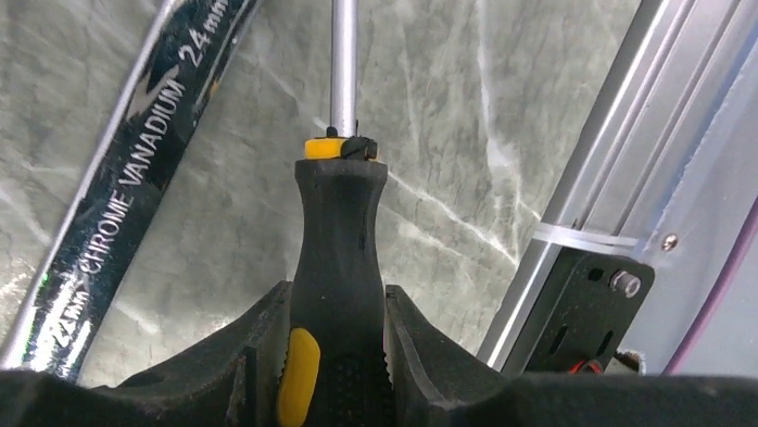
how far to the black-and-yellow screwdriver seen at [335, 401] from the fingertips
Answer in cm. Format: JSON
=> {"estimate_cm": 4.9}
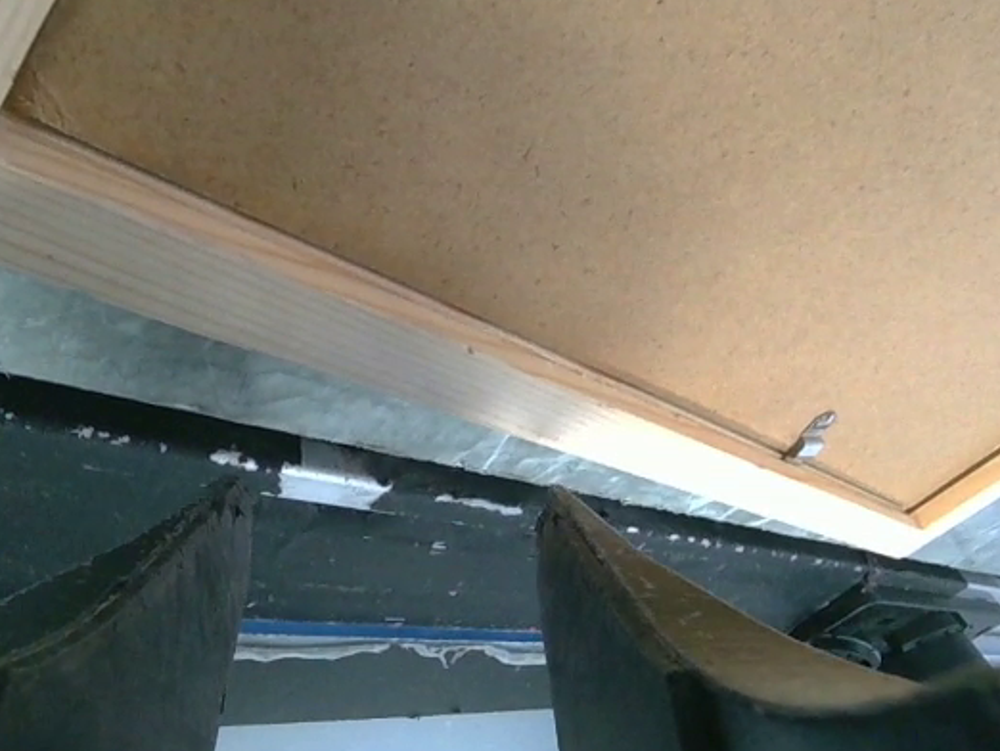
how far to the metal clip seen at [803, 451] from the fingertips
Answer in cm. Format: JSON
=> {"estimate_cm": 15.4}
